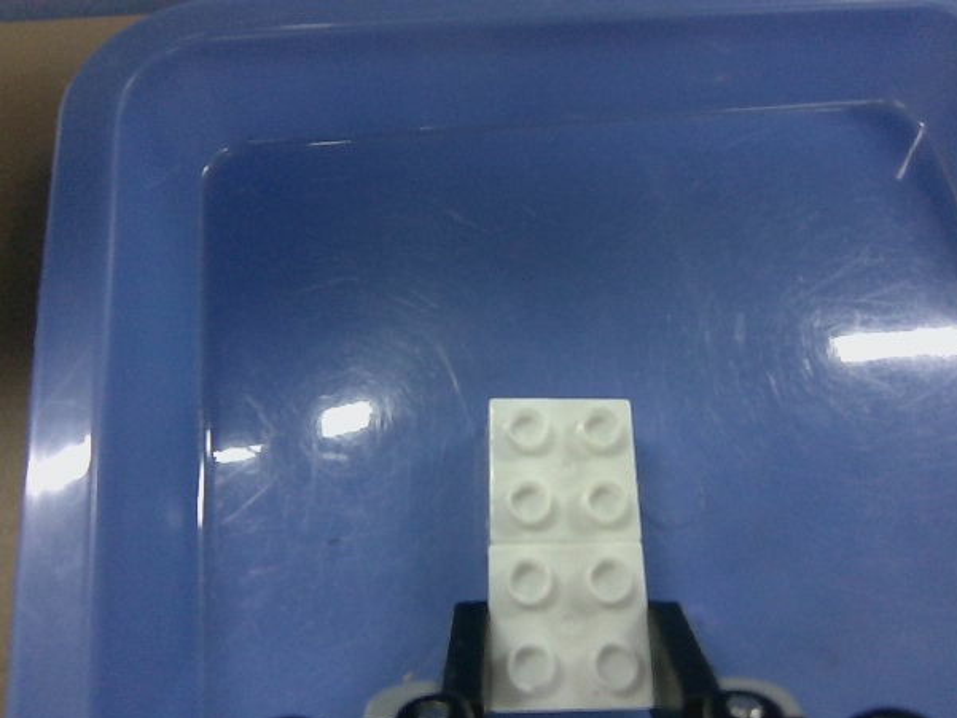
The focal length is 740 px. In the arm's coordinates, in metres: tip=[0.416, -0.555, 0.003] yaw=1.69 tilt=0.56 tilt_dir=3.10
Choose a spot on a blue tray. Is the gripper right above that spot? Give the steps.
Blue tray: pixel (344, 223)
Where the gripper would land: (567, 648)
Offset right in the image ~ -0.056 m
Offset up in the image ~ 0.111 m
Image right, in the arm's axes = (cos(yaw), sin(yaw)) = (cos(1.69), sin(1.69)) = (-0.119, 0.993)
Image up, in the arm's axes = (-sin(yaw), cos(yaw)) = (-0.993, -0.119)
Move = offset right * image right + offset up * image up = -0.056 * (-0.119, 0.993) + 0.111 * (-0.993, -0.119) = (-0.104, -0.069) m
Goal = tip + move = (0.416, -0.555) + (-0.104, -0.069) = (0.312, -0.624) m
Distance to move = sqrt((-0.104)**2 + (-0.069)**2) = 0.125 m
Lined up (within 0.02 m)? 0.125 >= 0.02, so no
